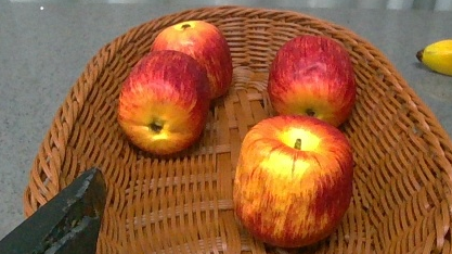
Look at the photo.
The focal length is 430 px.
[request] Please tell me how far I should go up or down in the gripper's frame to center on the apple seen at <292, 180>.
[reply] Down 3.3 inches
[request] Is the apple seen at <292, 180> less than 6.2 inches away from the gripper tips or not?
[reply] Yep
